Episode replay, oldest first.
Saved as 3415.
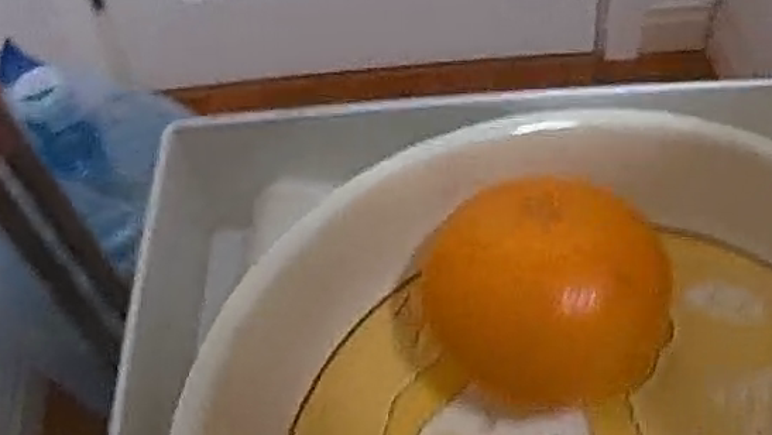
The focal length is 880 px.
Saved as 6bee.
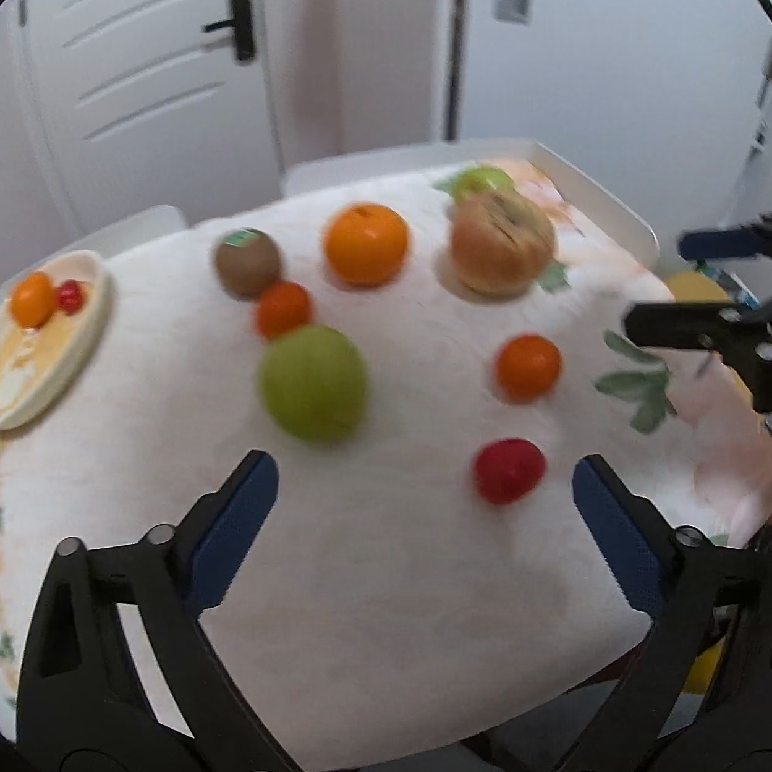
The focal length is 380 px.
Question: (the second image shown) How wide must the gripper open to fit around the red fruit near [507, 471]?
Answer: 1.3 in

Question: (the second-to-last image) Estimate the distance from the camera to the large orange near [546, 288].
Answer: 7.0 in

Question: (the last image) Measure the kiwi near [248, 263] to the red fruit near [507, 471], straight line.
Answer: 7.9 in

